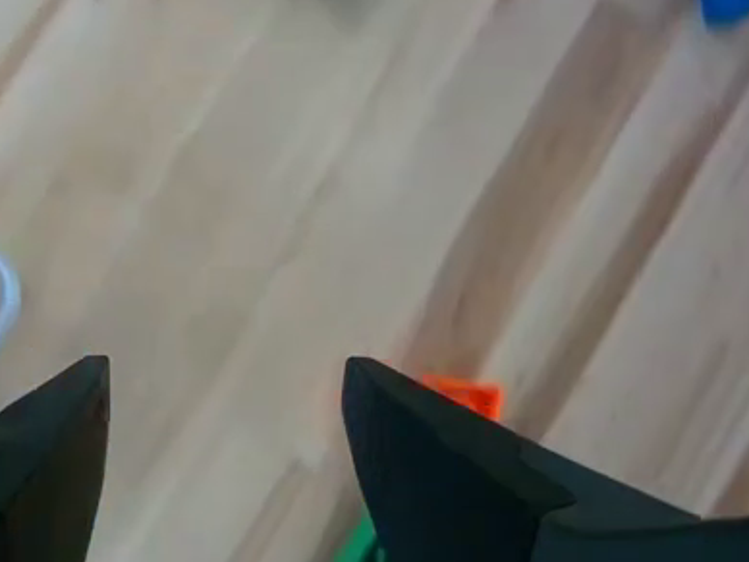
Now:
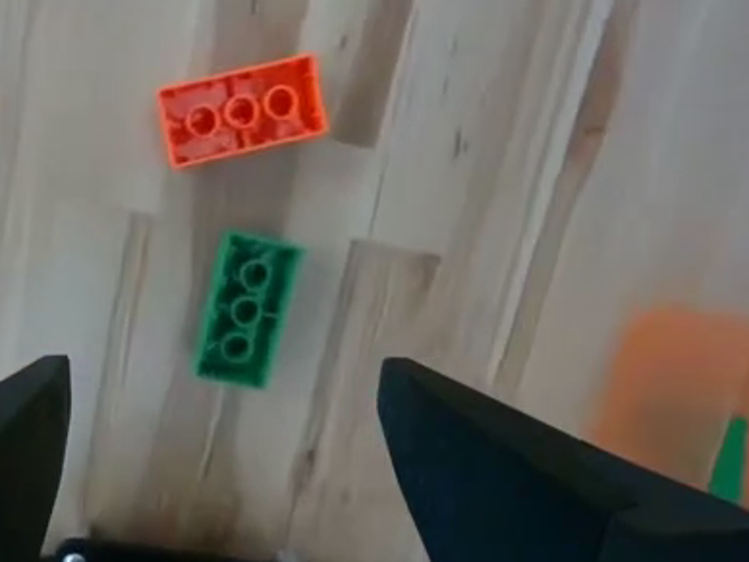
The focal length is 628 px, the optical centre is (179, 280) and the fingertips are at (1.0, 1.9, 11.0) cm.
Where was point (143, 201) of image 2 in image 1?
[307, 452]
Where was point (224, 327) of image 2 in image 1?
out of view
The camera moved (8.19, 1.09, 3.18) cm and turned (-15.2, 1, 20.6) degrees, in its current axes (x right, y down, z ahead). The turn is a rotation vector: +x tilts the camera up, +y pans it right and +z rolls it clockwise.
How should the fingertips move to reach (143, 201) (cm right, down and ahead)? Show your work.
Same point in image 1: (307, 452)
Lens distortion: small
Corrected for the turn = (307, 452) rotated by (15.2, -1, -20.6) degrees = (314, 233)
Parallax in x = 314 - 143 = 171 px
Pixels from centre = 314 - 179 = 135 px
Depth = (focal length * move right - pixels from centre * move ahead) / parallax = (628 * 8.19 - 135 * 3.18) / 171 = (5143.32 - 429.3) / 171 = 4714.02 / 171 = 27.6 cm
Right of the camera = (x - centre x) * depth / focal length = (143 - 179) * 27.6 / 628 = -1.6 cm
Down from the camera = (y - centre y) * depth / focal length = (201 - 280) * 27.6 / 628 = -3.5 cm
Offset = (right, down, depth) - fingertips = (-1.6, -3.5, 27.6) - (1.0, 1.9, 11.0) = (-2.6, -5.4, 16.6) cm
Between the fingers? no
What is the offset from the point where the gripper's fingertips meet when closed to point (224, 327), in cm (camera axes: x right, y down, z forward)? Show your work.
Same point in image 1: out of view, so can't triangulate
Estimated depth: about 27.0 cm
Right of the camera = (x - centre x) * depth / focal length = (224 - 179) * 27.0 / 628 = 1.9 cm
Down from the camera = (y - centre y) * depth / focal length = (327 - 280) * 27.0 / 628 = 2.0 cm
Offset = (right, down, depth) - fingertips = (1.9, 2.0, 27.0) - (1.0, 1.9, 11.0) = (0.9, 0.1, 16.0) cm
Between the fingers? no
